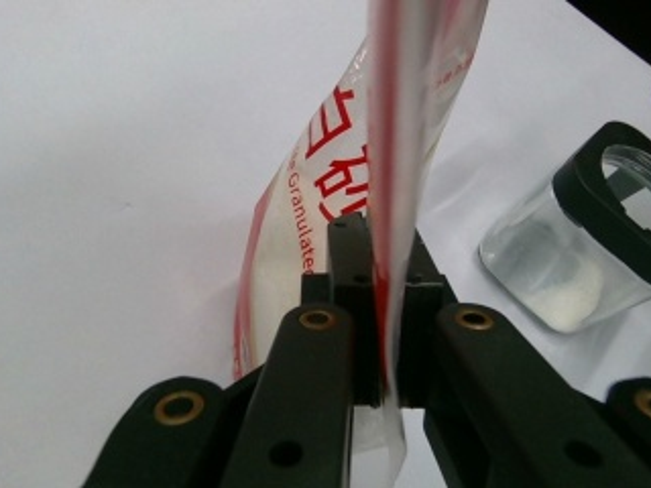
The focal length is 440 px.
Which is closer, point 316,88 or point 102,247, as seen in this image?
point 102,247

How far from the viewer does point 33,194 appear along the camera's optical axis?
0.663 feet

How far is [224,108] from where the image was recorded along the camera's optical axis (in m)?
0.262

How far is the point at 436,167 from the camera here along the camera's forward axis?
291 mm

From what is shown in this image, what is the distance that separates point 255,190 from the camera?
0.240 m

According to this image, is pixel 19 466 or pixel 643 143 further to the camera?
pixel 643 143

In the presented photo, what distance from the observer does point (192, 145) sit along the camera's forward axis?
24.2cm

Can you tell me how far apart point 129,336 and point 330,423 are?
0.155 m

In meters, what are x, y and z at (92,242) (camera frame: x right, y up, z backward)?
(-0.105, 0.000, -0.199)

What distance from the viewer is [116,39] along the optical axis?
0.266 metres

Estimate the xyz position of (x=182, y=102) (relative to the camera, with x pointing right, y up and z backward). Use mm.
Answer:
(-83, 82, -255)

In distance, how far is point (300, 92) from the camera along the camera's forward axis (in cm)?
28.9

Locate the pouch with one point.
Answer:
(340,192)

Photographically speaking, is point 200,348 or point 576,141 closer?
point 200,348

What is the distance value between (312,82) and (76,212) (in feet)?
0.558

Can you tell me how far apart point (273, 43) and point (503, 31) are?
0.230 metres

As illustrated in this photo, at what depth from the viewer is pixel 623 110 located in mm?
395

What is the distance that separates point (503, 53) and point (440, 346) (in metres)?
0.386
